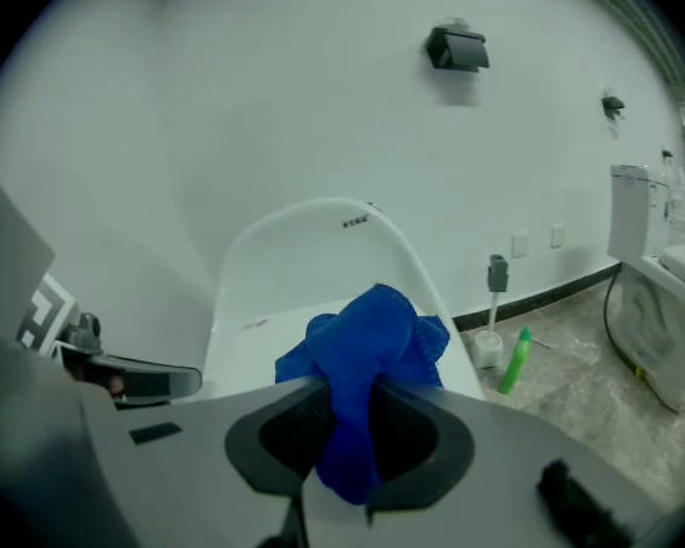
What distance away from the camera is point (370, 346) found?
0.094m

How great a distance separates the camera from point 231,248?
1.143 ft

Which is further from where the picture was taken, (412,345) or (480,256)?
(480,256)

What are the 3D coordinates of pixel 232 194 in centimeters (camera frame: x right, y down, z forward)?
(-39.1, -28.6, 57.1)

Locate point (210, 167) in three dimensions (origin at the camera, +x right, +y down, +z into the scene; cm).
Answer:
(-47.9, -39.0, 53.5)

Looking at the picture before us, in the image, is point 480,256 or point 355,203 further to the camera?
point 480,256

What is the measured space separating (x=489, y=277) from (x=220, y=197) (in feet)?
3.059

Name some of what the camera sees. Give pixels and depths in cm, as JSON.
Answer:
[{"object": "cloth", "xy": [367, 353], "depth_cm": 9.3}]

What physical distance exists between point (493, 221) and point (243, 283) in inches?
30.83

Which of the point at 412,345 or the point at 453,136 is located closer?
the point at 412,345

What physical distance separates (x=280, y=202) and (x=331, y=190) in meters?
0.173

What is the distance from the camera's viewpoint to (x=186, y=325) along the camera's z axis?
1.825ft

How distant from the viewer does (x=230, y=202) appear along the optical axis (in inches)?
22.96

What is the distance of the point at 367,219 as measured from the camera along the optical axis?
0.312 metres

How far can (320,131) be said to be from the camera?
1.579 ft

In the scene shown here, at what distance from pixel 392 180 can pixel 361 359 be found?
1.849 feet

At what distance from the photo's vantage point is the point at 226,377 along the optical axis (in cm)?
20.9

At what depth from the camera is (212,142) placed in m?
0.500
